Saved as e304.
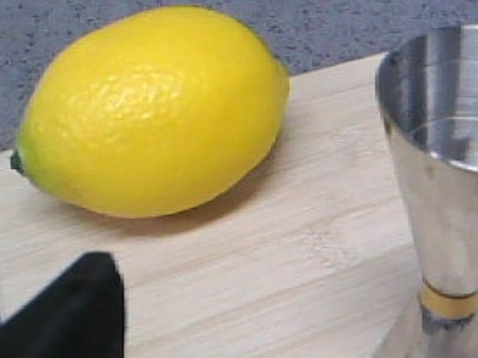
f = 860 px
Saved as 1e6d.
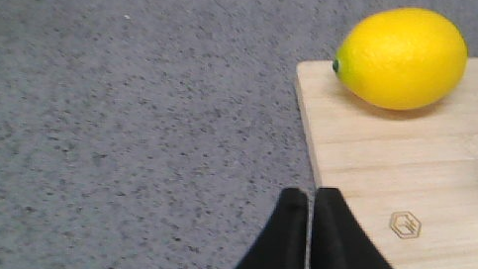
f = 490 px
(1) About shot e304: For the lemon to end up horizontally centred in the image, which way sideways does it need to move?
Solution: Right.
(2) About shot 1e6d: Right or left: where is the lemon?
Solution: Right.
